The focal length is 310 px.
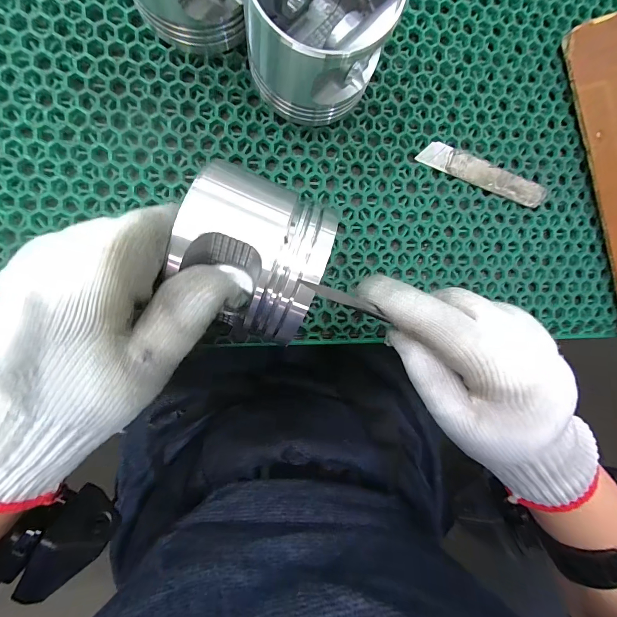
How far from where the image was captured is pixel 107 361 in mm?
114

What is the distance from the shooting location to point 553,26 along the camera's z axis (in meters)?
0.23

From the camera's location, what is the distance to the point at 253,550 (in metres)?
0.17

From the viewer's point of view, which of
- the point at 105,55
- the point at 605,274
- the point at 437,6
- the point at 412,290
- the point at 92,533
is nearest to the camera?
the point at 412,290

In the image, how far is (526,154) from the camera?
23.4cm

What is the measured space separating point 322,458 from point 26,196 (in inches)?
11.43

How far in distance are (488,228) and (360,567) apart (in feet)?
0.77

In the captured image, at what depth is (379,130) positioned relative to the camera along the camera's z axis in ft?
0.71

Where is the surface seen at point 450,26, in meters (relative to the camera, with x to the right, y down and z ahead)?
(0.101, -0.202, 0.220)

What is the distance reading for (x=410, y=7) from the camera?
215 mm

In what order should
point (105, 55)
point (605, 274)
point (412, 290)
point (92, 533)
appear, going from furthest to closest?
1. point (605, 274)
2. point (105, 55)
3. point (92, 533)
4. point (412, 290)

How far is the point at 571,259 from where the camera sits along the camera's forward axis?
245 millimetres

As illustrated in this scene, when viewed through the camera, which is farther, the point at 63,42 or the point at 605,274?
the point at 605,274

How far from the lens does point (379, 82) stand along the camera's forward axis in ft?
0.70

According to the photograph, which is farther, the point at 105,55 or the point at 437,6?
the point at 437,6

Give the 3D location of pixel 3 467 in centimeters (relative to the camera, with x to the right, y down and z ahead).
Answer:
(-11.6, 6.0, 11.7)

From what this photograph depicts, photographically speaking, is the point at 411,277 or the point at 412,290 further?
the point at 411,277

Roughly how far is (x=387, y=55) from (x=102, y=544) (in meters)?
0.35

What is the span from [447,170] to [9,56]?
0.28 meters

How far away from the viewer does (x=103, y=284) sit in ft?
0.36

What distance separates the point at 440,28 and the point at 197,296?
256mm

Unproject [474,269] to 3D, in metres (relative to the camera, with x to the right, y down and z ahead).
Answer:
(0.125, -0.029, 0.231)

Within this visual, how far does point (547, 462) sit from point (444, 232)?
0.15m
